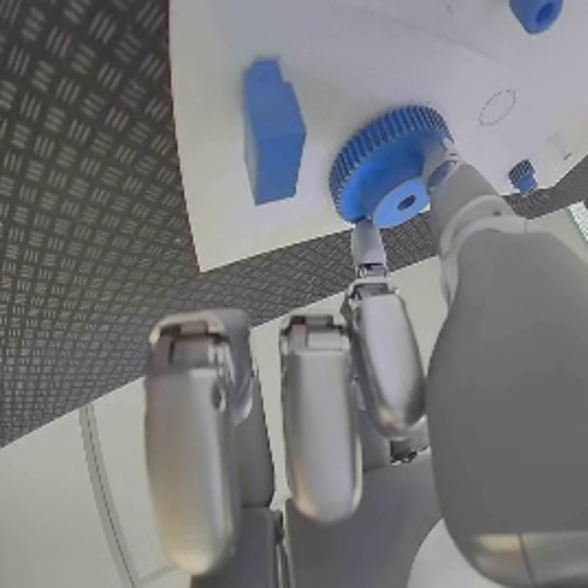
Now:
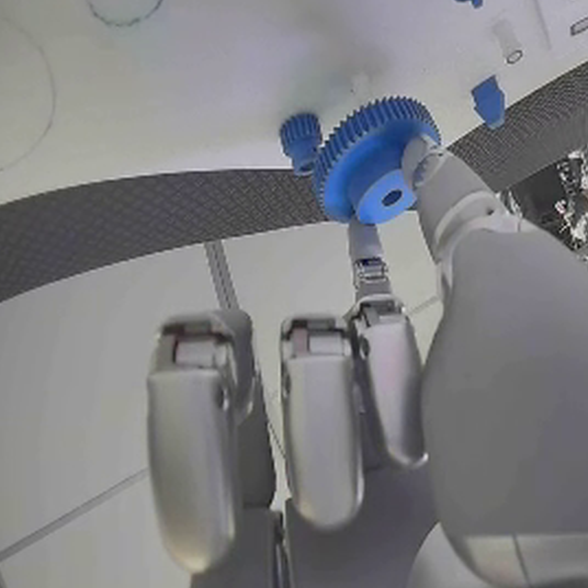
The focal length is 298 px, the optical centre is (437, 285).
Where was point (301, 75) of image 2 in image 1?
[533, 139]
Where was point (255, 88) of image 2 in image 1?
[512, 150]
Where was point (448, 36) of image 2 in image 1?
out of view
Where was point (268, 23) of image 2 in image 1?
[534, 117]
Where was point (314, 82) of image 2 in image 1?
[537, 141]
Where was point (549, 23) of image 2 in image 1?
out of view
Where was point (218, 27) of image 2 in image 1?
[515, 122]
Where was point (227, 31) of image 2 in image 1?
[517, 124]
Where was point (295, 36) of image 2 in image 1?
[540, 121]
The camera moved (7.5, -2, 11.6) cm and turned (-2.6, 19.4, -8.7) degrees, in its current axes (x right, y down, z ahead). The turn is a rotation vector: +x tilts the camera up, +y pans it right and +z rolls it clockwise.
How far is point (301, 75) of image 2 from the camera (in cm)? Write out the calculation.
In image 1: (533, 139)
Lens distortion: too large to triangulate
Depth by eye ≈ 11.3 cm
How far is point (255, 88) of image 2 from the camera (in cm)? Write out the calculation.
In image 1: (512, 150)
Lens distortion: too large to triangulate
Depth by eye ≈ 10.5 cm
